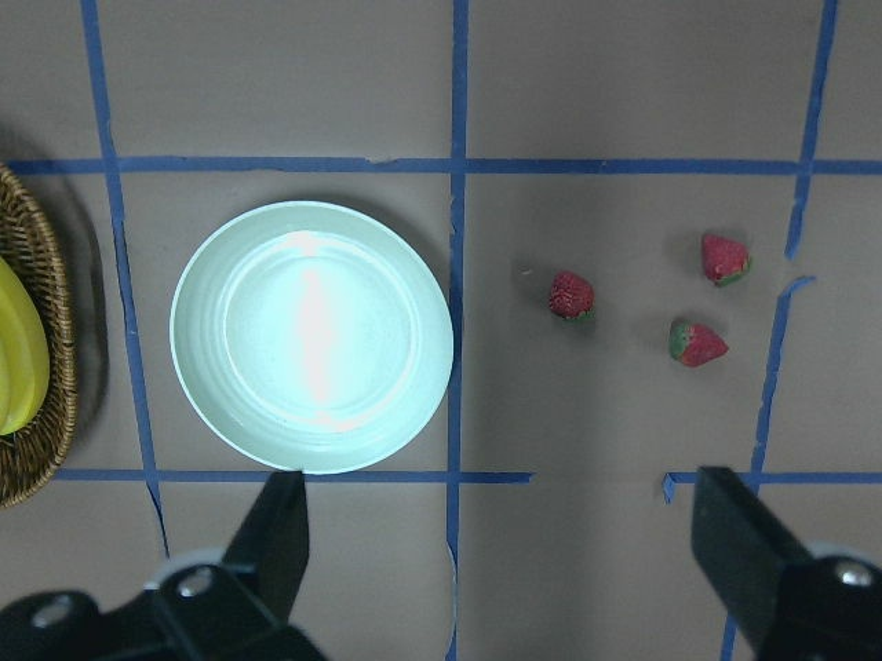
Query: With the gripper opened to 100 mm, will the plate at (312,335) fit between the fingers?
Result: No.
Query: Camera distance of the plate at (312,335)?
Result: 46.6 cm.
